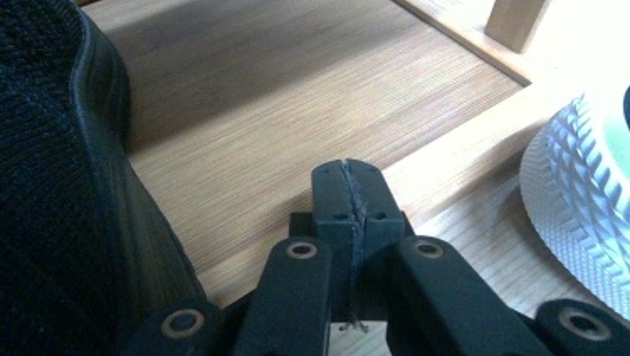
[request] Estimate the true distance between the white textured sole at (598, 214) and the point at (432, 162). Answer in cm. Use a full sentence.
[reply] The distance of the white textured sole at (598, 214) from the point at (432, 162) is about 5 cm.
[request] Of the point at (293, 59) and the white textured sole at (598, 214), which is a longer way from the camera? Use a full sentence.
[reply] Depth comparison of the point at (293, 59) and the white textured sole at (598, 214): the farther is the point at (293, 59).
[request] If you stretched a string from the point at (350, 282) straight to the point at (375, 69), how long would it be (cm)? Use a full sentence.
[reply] The straight-line distance between the point at (350, 282) and the point at (375, 69) is 11 cm.
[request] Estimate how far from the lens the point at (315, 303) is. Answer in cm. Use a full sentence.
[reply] In this image, the depth of the point at (315, 303) is roughly 6 cm.
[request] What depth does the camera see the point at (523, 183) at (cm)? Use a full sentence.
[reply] From the viewpoint of this photo, the point at (523, 183) is 11 cm away.
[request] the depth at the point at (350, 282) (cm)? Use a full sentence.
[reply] The photo places the point at (350, 282) at a depth of 8 cm.
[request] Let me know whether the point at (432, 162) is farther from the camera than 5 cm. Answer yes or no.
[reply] Yes
